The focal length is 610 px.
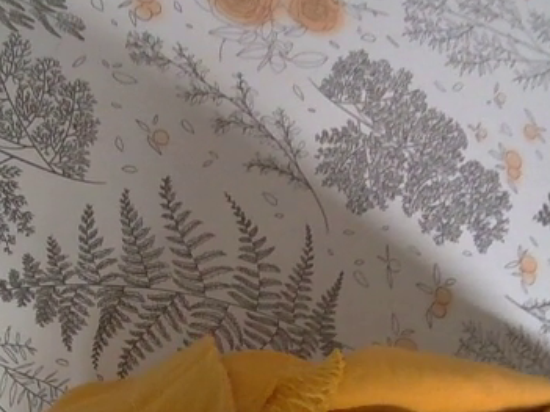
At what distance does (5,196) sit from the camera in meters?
0.246

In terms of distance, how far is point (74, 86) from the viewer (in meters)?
0.269

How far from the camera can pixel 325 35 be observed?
0.330 meters

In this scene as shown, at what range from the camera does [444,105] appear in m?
0.350

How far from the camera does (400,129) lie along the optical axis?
33.4 cm

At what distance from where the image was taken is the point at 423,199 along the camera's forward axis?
32.9 cm

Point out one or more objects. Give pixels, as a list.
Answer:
- t-shirt (301,386)

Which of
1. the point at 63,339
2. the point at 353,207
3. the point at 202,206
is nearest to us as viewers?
the point at 63,339

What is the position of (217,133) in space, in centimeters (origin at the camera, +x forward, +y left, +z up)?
(29.1, 2.8, 3.4)

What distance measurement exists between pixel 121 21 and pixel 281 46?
0.081m

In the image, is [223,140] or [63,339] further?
[223,140]

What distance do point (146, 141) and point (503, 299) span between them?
0.206m

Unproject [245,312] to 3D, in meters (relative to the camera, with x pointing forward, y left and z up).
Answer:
(0.275, 0.014, -0.048)

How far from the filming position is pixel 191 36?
0.298m

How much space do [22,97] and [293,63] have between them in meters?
0.135

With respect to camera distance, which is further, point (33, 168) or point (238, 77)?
point (238, 77)

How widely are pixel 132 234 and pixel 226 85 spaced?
3.48 inches

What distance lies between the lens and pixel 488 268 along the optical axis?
33.4 cm
